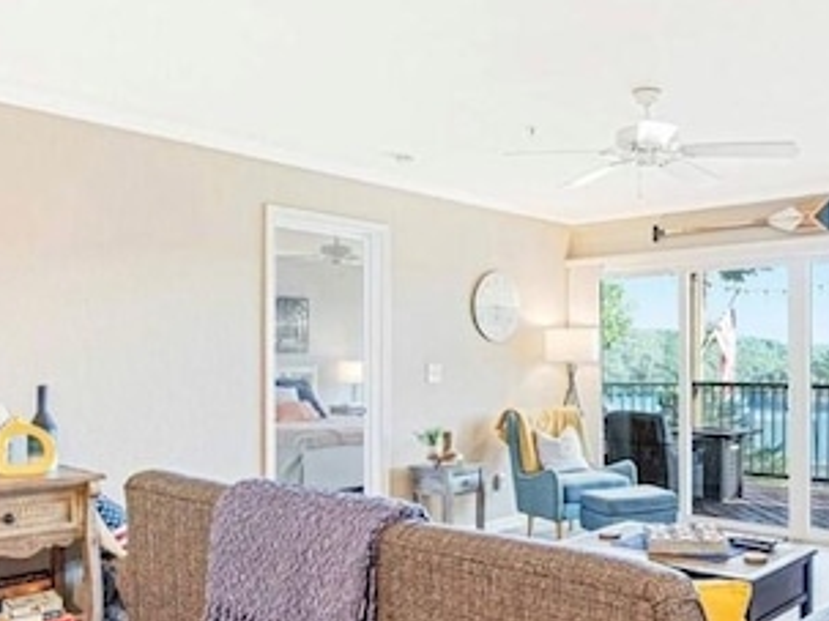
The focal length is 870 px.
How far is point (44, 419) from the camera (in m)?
3.694
